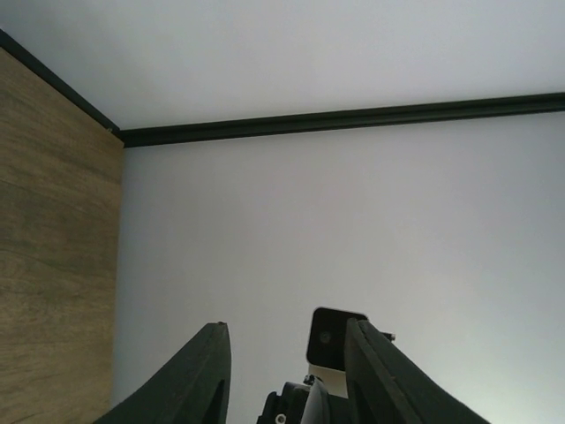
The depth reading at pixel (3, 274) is 41 centimetres.
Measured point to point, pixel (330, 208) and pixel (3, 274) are 52 centimetres apart.
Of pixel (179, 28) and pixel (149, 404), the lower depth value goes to pixel (149, 404).
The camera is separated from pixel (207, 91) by 62 centimetres.
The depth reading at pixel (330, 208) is 70 centimetres.
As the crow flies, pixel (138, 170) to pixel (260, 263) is 34 centimetres.
